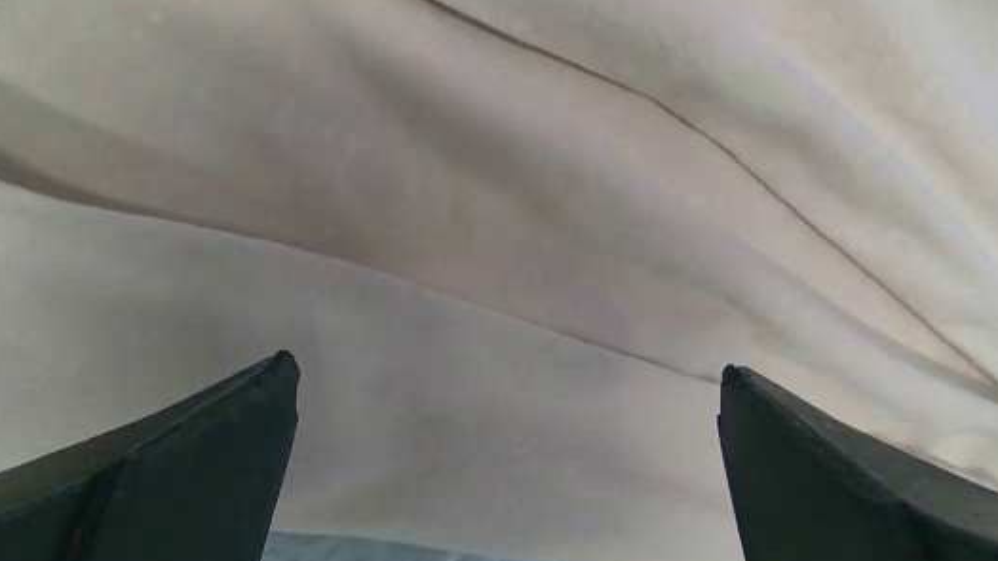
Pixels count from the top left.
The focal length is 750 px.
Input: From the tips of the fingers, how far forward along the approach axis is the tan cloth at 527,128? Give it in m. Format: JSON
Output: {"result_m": 0.068}
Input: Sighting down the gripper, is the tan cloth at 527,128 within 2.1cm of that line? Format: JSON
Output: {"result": true}
